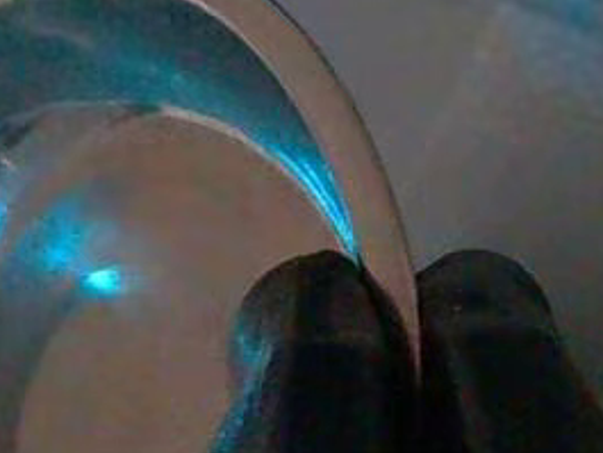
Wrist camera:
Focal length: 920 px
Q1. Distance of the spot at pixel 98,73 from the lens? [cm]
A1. Around 14.6 centimetres.

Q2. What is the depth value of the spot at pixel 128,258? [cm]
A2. 15.5 centimetres.

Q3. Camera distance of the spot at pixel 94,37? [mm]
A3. Around 137 millimetres.

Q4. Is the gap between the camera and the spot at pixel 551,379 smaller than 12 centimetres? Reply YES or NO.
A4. YES.

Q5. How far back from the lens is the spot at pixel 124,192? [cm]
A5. Maybe 15.6 centimetres.

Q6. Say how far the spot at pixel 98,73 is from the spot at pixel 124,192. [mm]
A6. The distance is about 21 millimetres.

